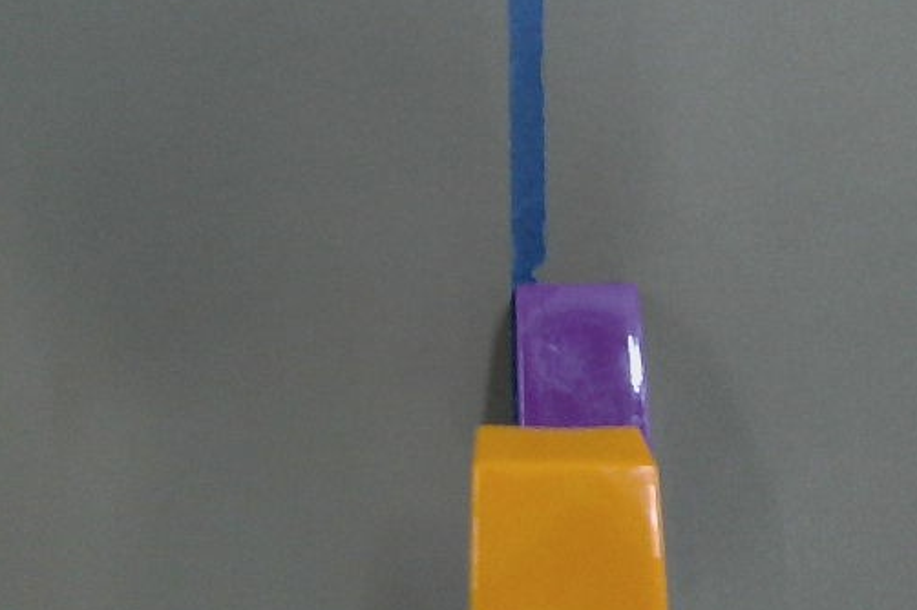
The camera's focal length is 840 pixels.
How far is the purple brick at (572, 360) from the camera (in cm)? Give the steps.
Actual size ≈ 3.2 cm
Endpoints: (514, 360), (645, 360)
Size in pixels = 645 - 514 = 131 px
Depth = focal length × actual size / size in pixels = 840 × 3.2 / 131 = 20.5 cm
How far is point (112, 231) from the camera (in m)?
0.239
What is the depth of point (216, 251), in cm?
23.7
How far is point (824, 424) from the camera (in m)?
0.229
